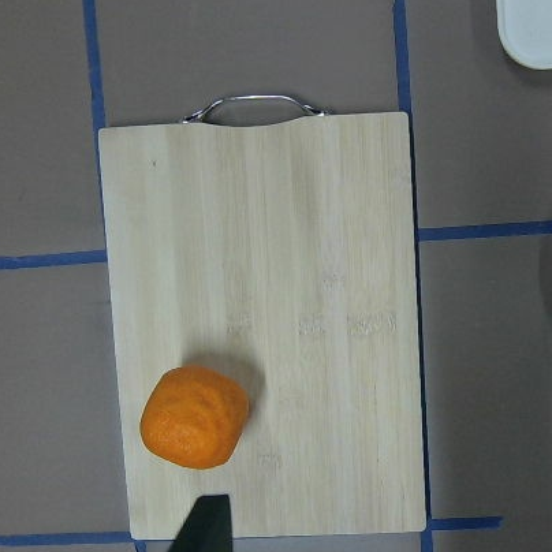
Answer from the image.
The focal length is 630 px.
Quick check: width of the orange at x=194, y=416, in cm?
6.9
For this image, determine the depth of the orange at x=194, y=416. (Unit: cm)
43.7
